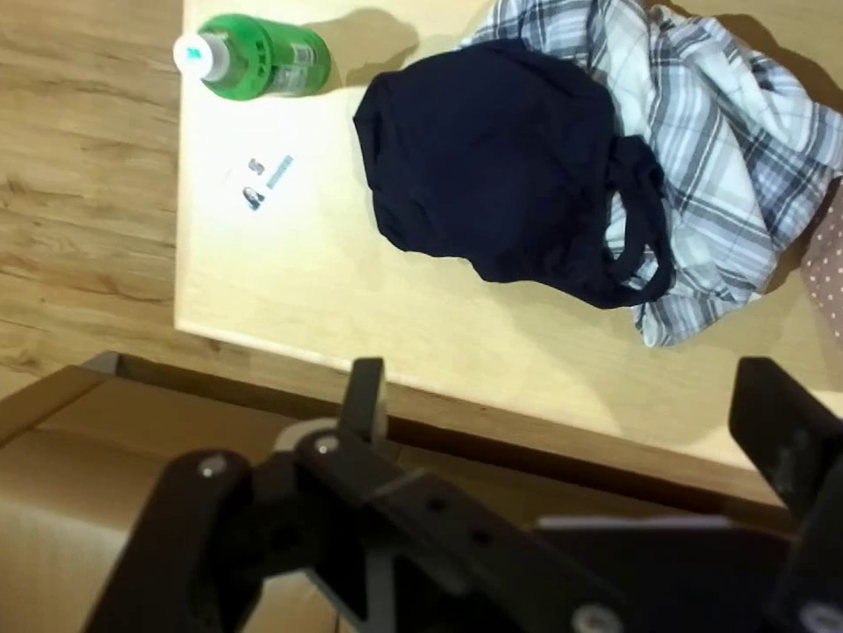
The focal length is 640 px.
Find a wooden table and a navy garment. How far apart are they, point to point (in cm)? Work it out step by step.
Wooden table: pixel (272, 282), depth ≈ 74.9 cm
Navy garment: pixel (491, 168), depth ≈ 59.9 cm
Offset across the image ≈ 26.2 cm
Depth offset = 74.9 - 59.9 = 15.0 cm
Total distance = √(offset across the image² + depth offset²) = √(26.2² + 15.0²) = 30.2 cm
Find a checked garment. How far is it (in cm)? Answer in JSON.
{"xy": [707, 168], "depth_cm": 52.9}
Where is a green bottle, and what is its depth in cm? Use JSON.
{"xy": [267, 58], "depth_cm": 51.3}
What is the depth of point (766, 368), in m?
0.15
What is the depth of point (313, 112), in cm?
67.8
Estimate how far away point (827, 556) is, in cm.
8.0
